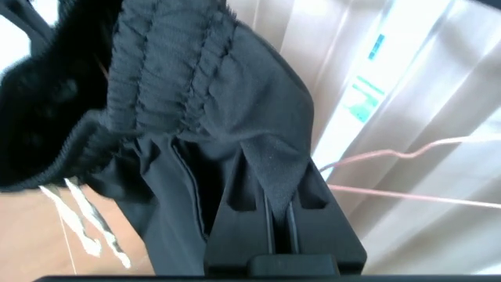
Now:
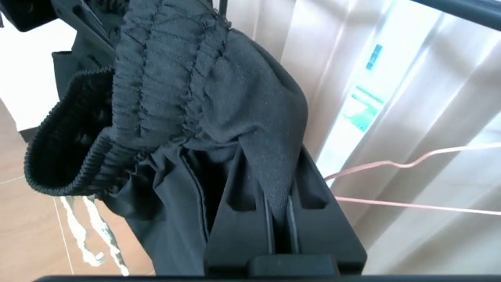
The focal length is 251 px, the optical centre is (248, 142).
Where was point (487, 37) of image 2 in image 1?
[496, 25]
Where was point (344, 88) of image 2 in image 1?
[344, 78]
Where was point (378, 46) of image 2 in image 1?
[381, 36]
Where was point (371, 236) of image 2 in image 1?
[366, 226]
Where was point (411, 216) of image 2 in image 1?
[407, 206]
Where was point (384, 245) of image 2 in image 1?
[380, 234]
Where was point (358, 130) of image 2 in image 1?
[357, 120]
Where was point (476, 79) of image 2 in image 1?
[482, 69]
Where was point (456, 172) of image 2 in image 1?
[456, 164]
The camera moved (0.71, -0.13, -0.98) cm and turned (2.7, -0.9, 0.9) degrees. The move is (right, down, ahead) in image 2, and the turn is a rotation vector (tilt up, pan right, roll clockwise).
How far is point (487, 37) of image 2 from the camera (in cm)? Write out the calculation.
Same point in image 1: (496, 25)
Lens distortion: too large to triangulate
Depth by eye ≈ 39.9 cm
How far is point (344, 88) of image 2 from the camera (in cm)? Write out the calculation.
Same point in image 1: (344, 78)
Lens distortion: small
With the camera's turn undone = (344, 78) rotated by (-2.7, 0.9, -0.9) degrees = (347, 89)
Parallax in x = 347 - 344 = 3 px, too small to triangulate
Depth by eye ≈ 64.2 cm
